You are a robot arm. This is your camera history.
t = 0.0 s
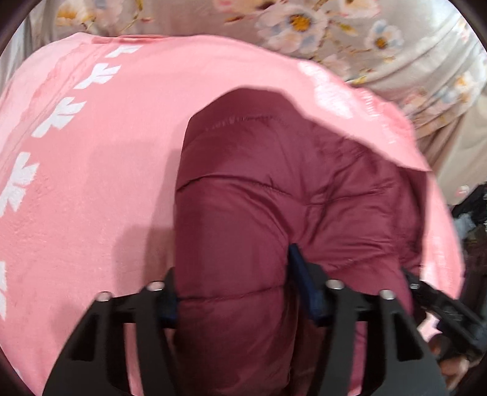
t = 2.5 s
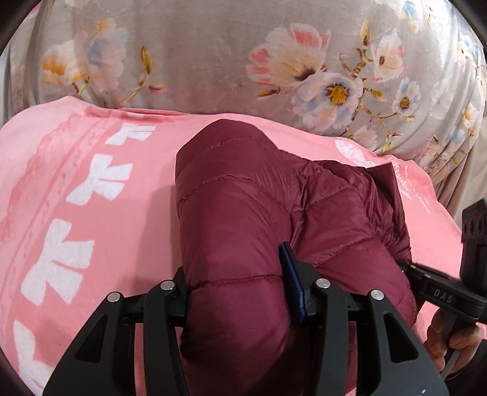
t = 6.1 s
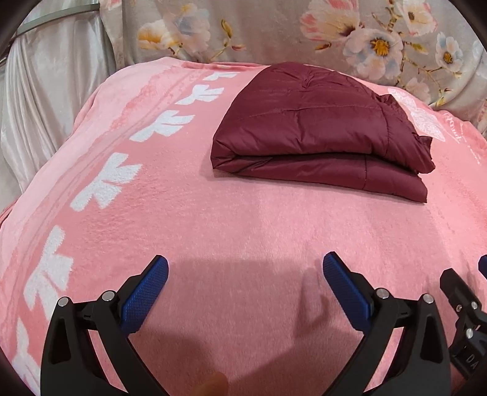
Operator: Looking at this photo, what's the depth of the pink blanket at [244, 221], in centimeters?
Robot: Approximately 15.1 cm
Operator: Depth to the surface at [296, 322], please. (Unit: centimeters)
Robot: Approximately 9.6 cm
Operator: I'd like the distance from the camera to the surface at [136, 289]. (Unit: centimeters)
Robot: Approximately 7.1 cm
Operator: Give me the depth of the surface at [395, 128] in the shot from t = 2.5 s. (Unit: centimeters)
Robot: Approximately 48.9 cm
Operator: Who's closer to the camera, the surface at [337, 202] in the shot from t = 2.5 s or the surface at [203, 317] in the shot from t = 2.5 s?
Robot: The surface at [203, 317] in the shot from t = 2.5 s
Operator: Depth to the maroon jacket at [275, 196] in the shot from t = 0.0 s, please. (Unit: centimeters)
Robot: Approximately 11.1 cm
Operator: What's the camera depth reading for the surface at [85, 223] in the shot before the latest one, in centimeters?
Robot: Approximately 17.0 cm
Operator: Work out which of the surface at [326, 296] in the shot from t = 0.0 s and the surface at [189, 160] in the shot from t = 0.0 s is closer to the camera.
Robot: The surface at [326, 296] in the shot from t = 0.0 s
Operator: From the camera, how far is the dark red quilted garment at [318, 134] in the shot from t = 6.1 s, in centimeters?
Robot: Approximately 14.2 cm
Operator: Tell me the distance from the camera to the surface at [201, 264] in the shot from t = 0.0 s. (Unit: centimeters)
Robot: Approximately 8.1 cm
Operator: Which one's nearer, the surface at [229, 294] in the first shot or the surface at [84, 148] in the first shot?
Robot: The surface at [229, 294] in the first shot
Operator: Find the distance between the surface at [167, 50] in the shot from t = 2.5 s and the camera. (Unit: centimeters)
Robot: Approximately 27.4 cm
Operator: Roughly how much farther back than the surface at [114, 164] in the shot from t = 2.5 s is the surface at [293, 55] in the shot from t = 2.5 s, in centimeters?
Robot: Approximately 5.7 cm
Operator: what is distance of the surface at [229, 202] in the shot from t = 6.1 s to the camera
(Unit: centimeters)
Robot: Approximately 16.5 cm
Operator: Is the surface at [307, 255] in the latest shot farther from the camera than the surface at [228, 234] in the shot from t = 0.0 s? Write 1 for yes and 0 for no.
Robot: 1
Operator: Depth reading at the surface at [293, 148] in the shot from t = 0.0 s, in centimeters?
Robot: Approximately 13.6 cm
